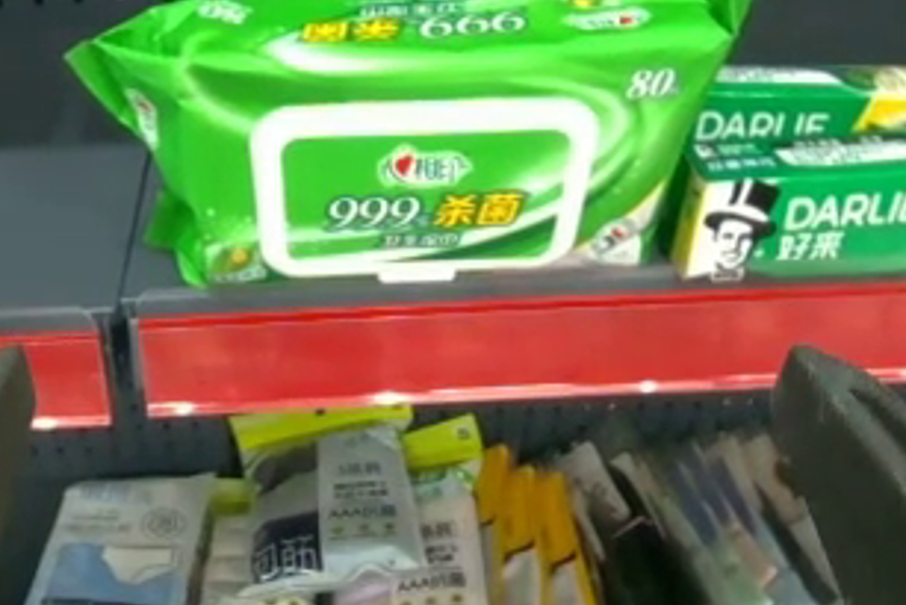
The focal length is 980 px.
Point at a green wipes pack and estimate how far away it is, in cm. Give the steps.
Pixel: (417, 128)
Opposite edges: (154, 153), (701, 103)
Size in the image = sqrt((701 - 154)^2 + (153 - 103)^2) = 549 px
True size: about 18.4 cm
Distance = focal length * true size / size in the image = 980 * 18.4 / 549 = 32.8 cm
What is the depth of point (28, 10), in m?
0.584
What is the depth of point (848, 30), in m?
0.538
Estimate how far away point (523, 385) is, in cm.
37.9
